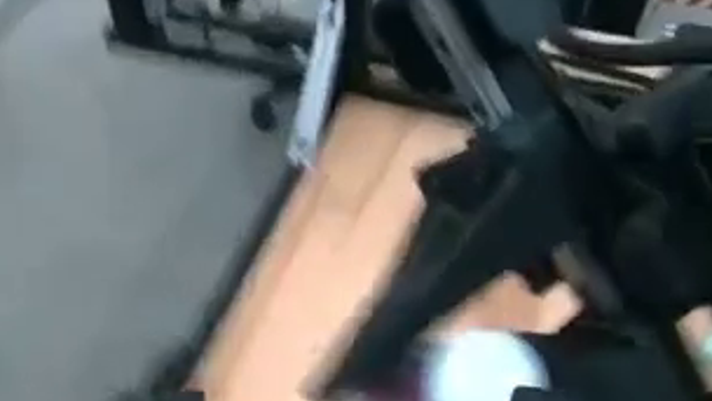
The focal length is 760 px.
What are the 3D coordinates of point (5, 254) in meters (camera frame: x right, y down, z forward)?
(-0.811, 0.122, 1.693)

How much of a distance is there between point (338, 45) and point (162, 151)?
128.8 centimetres

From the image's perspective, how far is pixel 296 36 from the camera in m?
0.81

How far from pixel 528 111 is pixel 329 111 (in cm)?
58.5

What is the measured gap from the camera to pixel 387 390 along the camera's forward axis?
0.617 feet

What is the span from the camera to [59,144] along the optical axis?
1952mm

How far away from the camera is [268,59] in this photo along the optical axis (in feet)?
2.63

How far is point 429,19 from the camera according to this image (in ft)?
0.68

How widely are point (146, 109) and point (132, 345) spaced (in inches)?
29.80

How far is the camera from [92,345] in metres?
1.53

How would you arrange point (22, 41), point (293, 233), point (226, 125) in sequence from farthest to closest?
point (22, 41) > point (226, 125) > point (293, 233)

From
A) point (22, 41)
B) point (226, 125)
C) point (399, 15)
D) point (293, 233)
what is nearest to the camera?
point (399, 15)

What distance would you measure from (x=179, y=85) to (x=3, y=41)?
0.61m

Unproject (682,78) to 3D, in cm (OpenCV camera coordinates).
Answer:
(8.3, -3.0, 20.8)

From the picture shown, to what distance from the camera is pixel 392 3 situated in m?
0.22

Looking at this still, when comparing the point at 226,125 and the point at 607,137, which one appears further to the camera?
the point at 226,125

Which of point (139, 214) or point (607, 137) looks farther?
point (139, 214)

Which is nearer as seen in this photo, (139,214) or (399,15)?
(399,15)

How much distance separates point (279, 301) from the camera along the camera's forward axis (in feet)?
2.01

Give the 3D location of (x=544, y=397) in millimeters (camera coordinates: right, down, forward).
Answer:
(25, 27, 103)

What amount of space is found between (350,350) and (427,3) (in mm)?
92

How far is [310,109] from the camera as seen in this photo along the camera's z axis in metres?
0.73
